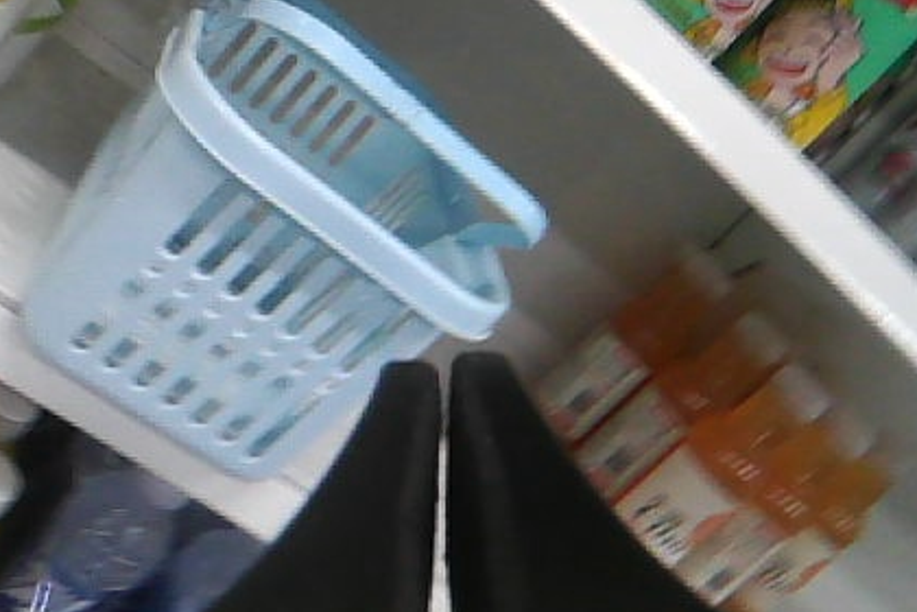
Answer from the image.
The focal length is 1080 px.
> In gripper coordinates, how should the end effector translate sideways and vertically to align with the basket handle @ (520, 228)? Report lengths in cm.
Go 4.3 cm right and 14.1 cm down.
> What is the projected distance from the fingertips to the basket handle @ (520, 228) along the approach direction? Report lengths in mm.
Approx. 353 mm.
